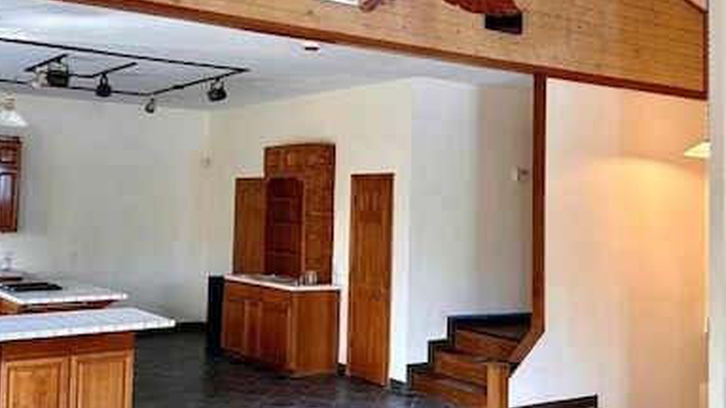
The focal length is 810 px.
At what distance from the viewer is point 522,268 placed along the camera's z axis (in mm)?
8344

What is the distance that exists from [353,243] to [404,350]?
3.94ft

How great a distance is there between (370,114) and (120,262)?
4.14 metres

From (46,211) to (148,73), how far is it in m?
2.84

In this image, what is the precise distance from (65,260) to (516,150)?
5.46 m

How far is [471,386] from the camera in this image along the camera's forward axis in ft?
23.0

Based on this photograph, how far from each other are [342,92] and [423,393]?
309 cm

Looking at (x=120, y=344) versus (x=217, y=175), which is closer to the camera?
(x=120, y=344)

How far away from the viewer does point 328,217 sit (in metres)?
8.29

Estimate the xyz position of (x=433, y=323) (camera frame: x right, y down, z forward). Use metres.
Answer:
(0.65, 1.11, 7.62)

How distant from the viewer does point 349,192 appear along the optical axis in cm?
811

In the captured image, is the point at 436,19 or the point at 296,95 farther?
the point at 296,95

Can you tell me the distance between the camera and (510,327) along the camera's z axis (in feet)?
25.4

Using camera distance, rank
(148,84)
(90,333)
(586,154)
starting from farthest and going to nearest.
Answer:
(148,84)
(586,154)
(90,333)

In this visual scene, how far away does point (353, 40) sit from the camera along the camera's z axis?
5.44 meters

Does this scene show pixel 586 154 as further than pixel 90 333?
Yes

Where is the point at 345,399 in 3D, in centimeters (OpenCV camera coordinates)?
(-15, 168, 711)

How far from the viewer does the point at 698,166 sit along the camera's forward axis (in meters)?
7.90

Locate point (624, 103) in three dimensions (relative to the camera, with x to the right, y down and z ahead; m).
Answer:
(2.37, -0.91, 7.34)

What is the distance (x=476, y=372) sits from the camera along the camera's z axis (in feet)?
23.0

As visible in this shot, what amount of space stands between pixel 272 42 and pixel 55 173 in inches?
187

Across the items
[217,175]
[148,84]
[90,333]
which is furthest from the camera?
[217,175]

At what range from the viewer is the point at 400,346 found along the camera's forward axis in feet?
24.5
